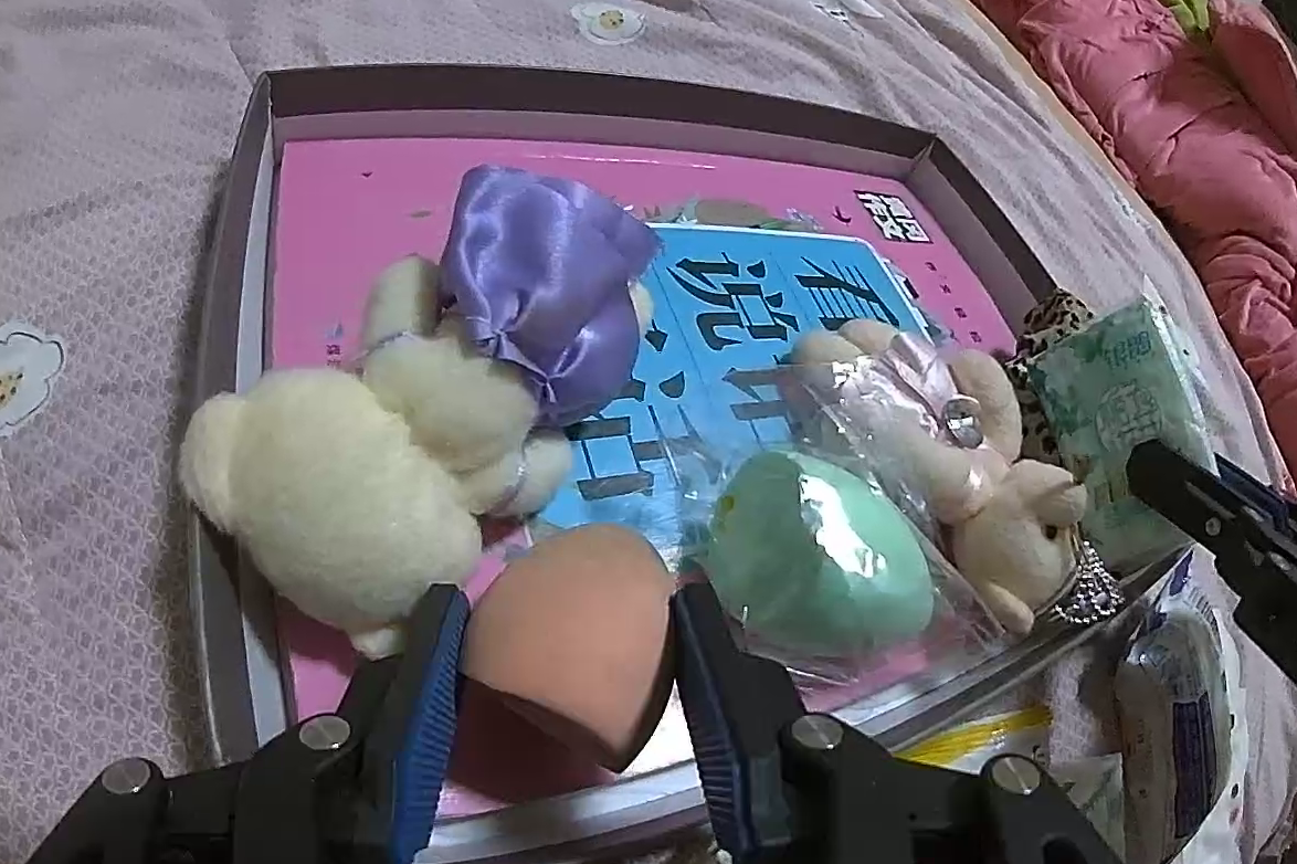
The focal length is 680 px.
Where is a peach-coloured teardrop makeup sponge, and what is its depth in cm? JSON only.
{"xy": [566, 634], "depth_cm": 10.2}
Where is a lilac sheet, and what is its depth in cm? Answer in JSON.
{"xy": [43, 211], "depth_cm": 15.5}
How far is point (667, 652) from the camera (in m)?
0.103
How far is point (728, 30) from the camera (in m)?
0.308
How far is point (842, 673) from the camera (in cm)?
13.3
